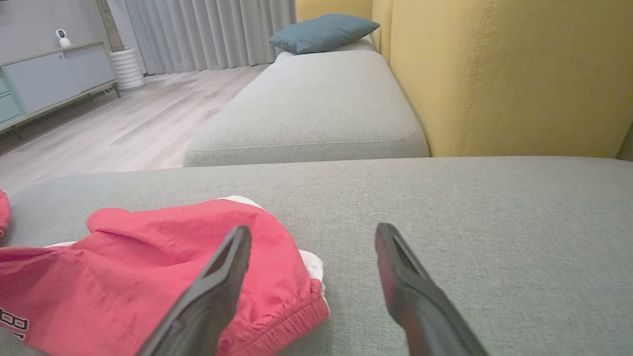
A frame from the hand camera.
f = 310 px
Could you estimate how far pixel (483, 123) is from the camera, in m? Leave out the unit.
0.550
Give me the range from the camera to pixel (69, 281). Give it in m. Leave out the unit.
0.243
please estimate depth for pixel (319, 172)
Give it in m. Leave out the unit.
0.444
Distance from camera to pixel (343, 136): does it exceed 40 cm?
yes
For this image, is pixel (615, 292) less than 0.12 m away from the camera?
no
